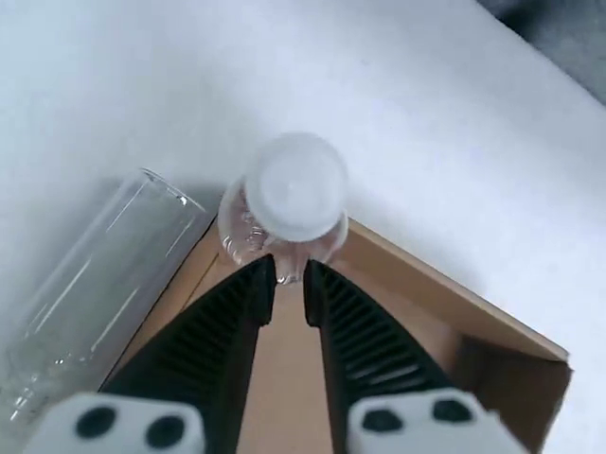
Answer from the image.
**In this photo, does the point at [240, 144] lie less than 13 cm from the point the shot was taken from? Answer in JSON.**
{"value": false}

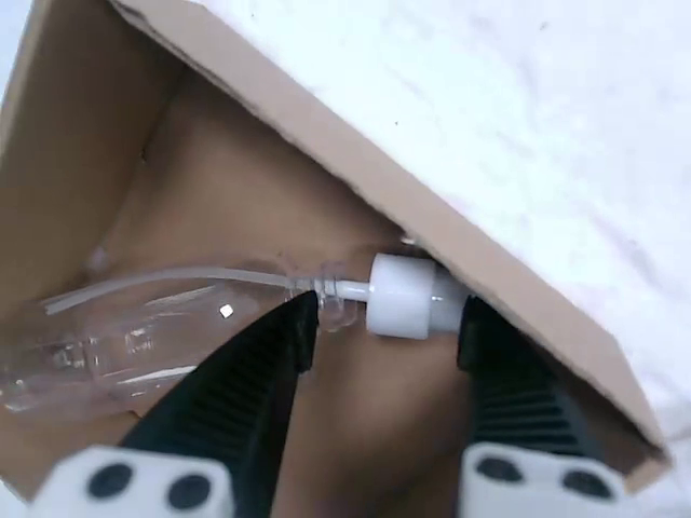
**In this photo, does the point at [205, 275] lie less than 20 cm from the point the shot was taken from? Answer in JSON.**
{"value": true}

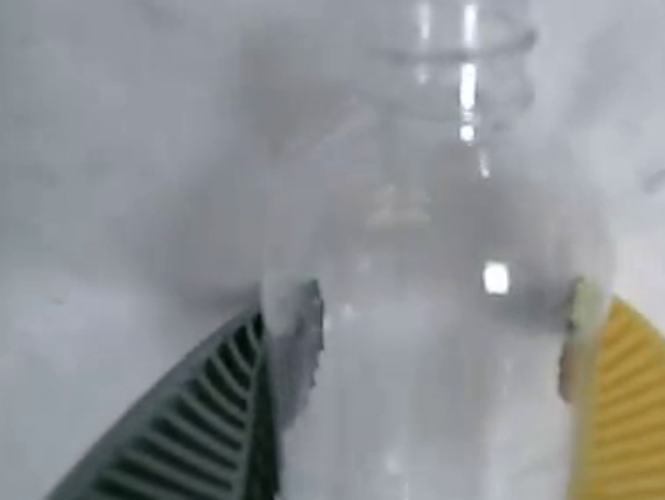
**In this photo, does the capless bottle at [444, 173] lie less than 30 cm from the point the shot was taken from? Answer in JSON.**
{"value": true}

